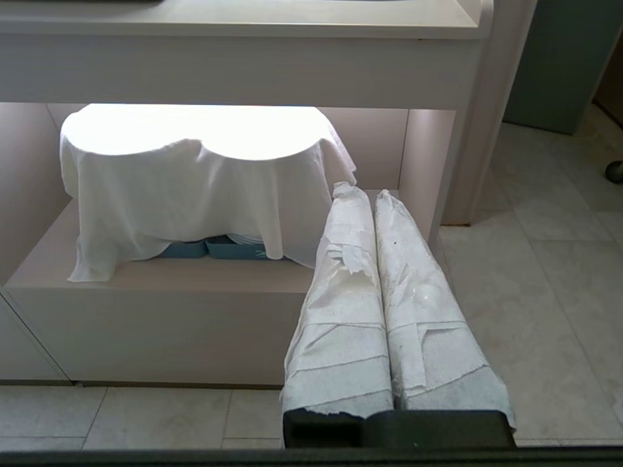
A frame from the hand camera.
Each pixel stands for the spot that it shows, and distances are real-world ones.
What's the straight distance from the spot at column 194, row 320 over to the spot at column 70, row 378? No need to be exact. Tell me briefly.
Answer:
Just about 45 centimetres.
Need the closer of the spot at column 142, row 402 and the spot at column 500, row 253 to the camera. Answer in a sentence.
Answer:
The spot at column 142, row 402 is closer.
Is the spot at column 221, row 405 farther from the camera than the spot at column 135, row 227? Yes or no?
Answer:
Yes.
What is the depth value of the spot at column 518, row 316? No need to be exact. Tell me briefly.
Answer:
Depth: 126 centimetres.
Do you think the spot at column 194, row 320 or the spot at column 70, row 378 is closer to the camera? Answer in a sentence.
Answer:
The spot at column 194, row 320 is closer.
